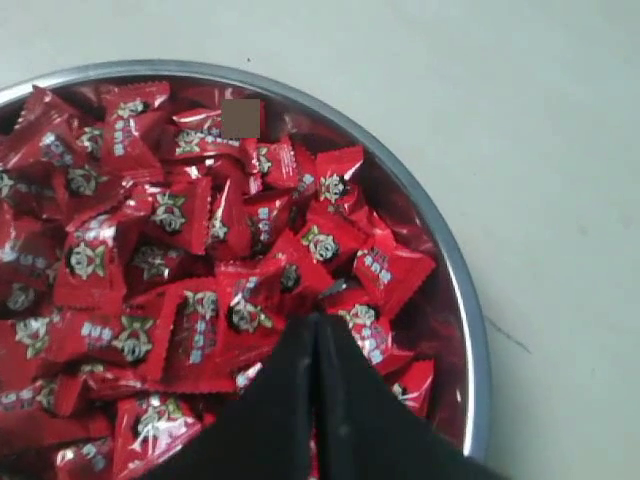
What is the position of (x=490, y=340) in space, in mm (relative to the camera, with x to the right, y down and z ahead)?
(76, 54, 219)

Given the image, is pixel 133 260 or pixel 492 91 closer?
pixel 133 260

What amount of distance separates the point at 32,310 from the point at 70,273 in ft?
0.073

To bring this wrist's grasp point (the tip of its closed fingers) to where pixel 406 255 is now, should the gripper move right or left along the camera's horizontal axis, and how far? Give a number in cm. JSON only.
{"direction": "right", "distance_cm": 3.6}

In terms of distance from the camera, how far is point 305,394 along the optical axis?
0.081 m

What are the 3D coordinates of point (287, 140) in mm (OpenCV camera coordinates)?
(-14, -36, 225)

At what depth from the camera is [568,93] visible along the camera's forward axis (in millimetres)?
296

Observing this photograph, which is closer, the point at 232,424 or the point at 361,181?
the point at 232,424

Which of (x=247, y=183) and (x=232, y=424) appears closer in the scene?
(x=232, y=424)

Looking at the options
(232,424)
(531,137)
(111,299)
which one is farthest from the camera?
(531,137)

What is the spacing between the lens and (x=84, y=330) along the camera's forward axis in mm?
172

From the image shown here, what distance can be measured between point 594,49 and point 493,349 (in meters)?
0.217

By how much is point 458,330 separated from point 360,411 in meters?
0.115

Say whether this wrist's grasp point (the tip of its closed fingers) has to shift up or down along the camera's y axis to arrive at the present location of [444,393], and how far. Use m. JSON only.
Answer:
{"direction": "down", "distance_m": 0.032}

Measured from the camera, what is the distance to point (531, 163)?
0.878 ft

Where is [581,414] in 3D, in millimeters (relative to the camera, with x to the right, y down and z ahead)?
(111, 82, 210)

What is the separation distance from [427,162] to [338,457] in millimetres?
213

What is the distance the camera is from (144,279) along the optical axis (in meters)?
0.190

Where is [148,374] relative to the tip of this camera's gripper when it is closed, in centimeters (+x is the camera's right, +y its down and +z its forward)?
(-5.7, 2.0, 4.7)

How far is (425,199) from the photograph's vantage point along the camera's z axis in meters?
0.204

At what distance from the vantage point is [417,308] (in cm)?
20.6

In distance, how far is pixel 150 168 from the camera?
0.191 m

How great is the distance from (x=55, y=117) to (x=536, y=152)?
23.4 centimetres

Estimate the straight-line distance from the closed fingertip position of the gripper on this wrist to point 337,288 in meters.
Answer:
0.095

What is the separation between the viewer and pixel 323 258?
20.6 cm

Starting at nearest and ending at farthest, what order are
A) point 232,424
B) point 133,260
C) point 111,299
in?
point 232,424 → point 111,299 → point 133,260

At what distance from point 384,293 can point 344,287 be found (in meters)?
0.022
